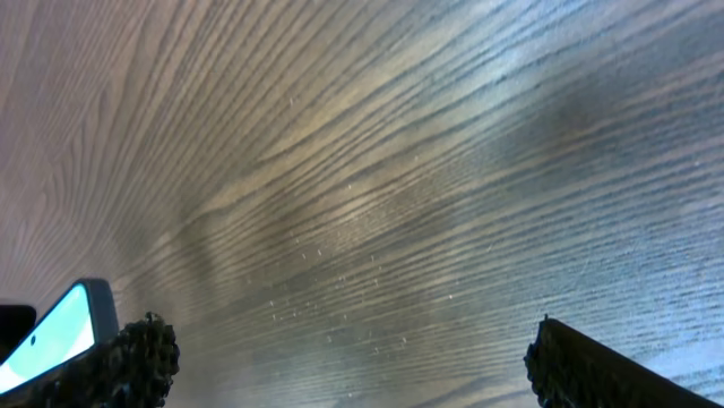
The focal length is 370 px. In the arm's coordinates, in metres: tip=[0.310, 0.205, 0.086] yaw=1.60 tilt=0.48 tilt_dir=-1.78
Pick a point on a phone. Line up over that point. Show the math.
Phone: pixel (79, 323)
Where the gripper would land: (452, 217)
Offset right in the image ≈ -0.147 m
Offset up in the image ≈ -0.046 m
Image right, in the arm's axes = (cos(yaw), sin(yaw)) = (cos(1.60), sin(1.60)) = (-0.029, 1.000)
Image up, in the arm's axes = (-sin(yaw), cos(yaw)) = (-1.000, -0.029)
Move = offset right × image right + offset up × image up = -0.147 × (-0.029, 1.000) + (-0.046) × (-1.000, -0.029) = (0.050, -0.146) m
New position = tip + move = (0.310, 0.205) + (0.050, -0.146) = (0.360, 0.059) m
Distance to move = √(0.050² + (-0.146)²) = 0.154 m
Lined up before moving (within 0.02 m)? 0.154 ≥ 0.02, so no
